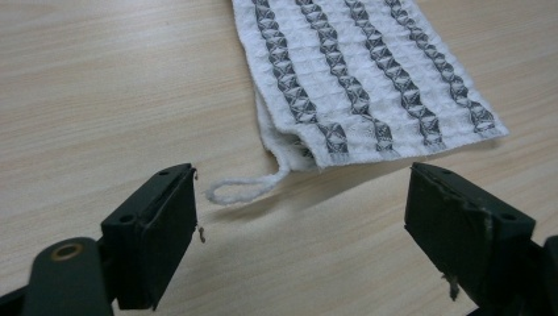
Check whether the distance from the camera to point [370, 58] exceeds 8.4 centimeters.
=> yes
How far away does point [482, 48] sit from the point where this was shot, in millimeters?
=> About 207 millimeters.
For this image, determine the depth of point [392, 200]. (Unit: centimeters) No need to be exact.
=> About 14 centimeters from the camera.
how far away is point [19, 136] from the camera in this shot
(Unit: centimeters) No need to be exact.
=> Roughly 13 centimeters from the viewpoint.
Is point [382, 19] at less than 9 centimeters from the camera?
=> no
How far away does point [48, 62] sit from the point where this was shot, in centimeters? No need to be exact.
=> That's 15 centimeters.
